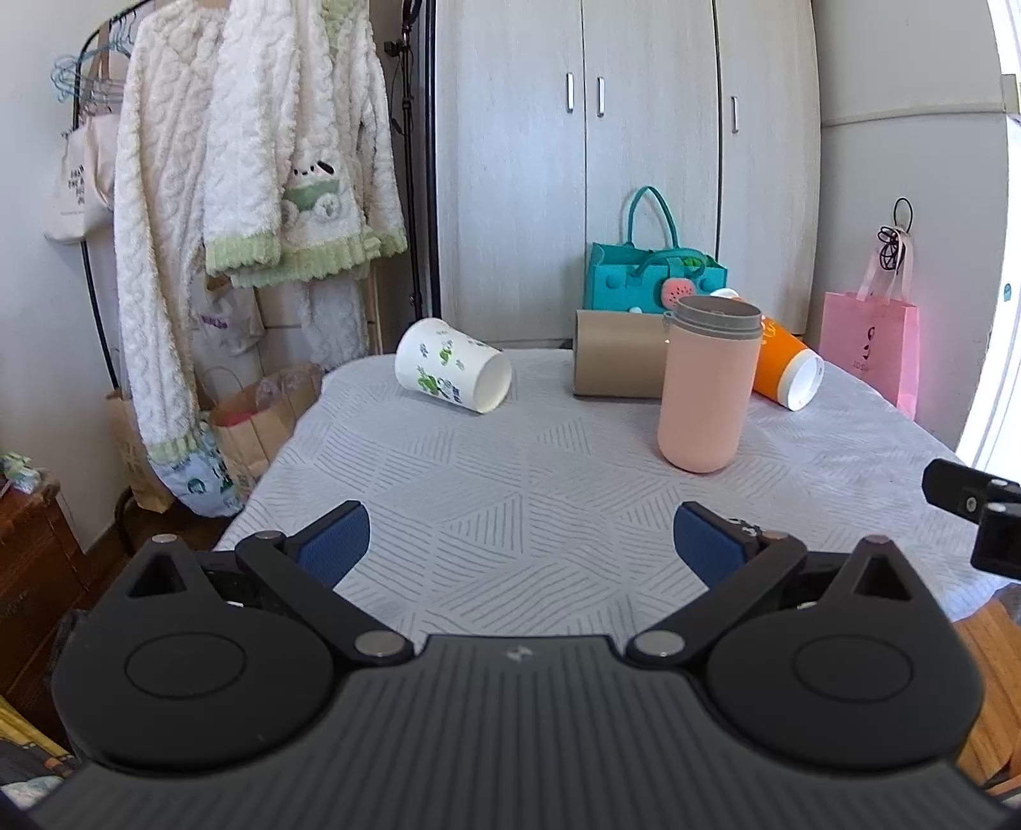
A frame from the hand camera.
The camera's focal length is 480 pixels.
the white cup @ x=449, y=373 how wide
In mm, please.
59 mm
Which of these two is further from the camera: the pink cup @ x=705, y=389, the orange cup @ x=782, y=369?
the orange cup
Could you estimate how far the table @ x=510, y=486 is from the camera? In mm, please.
303 mm
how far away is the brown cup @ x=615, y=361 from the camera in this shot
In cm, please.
39 cm
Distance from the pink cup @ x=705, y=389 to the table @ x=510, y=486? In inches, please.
5 in
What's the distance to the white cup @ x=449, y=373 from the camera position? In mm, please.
379 mm
